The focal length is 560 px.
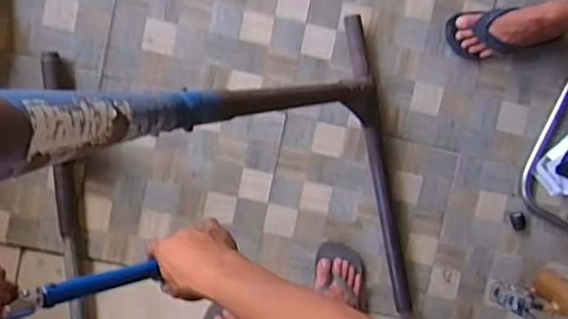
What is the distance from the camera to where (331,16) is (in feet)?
3.979

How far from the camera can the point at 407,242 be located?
48.74 inches

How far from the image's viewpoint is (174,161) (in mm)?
1215

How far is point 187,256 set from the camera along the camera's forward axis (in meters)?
0.591

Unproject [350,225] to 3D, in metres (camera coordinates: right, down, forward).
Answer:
(0.151, 0.147, 1.233)

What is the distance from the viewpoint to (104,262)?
1229 millimetres

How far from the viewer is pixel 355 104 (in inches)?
43.45

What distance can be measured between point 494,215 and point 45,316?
3.259 ft

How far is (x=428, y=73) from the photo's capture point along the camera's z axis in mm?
1211

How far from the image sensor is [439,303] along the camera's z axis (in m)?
1.240

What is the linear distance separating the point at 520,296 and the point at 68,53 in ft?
3.247

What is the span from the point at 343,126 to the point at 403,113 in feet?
0.443

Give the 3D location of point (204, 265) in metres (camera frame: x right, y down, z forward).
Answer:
(-0.080, 0.108, 0.570)

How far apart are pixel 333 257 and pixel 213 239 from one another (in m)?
0.639

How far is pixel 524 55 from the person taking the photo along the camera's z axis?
121.5 cm

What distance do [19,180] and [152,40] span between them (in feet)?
1.313

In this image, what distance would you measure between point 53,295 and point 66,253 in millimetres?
688

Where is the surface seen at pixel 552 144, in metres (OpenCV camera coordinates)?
(0.599, -0.034, 1.211)
